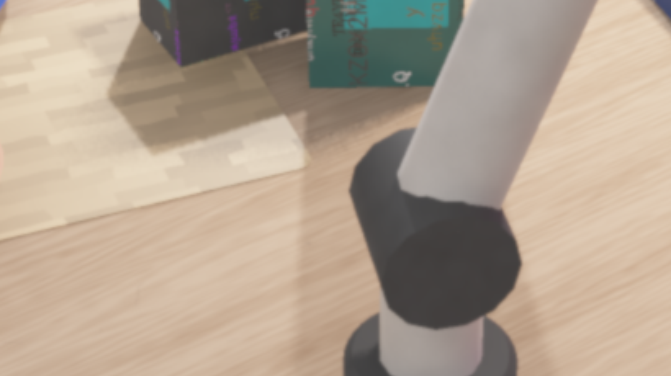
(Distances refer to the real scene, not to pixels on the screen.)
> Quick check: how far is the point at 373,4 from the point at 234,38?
approximately 4.0 inches
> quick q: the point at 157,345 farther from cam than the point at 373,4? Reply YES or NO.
NO
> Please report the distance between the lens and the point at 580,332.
approximately 34.9 inches
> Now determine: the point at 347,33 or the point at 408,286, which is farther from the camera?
the point at 347,33
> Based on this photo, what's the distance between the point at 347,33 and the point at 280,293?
approximately 7.4 inches
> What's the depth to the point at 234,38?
approximately 42.5 inches
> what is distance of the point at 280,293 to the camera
approximately 35.9 inches
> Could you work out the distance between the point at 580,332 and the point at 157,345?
approximately 8.1 inches
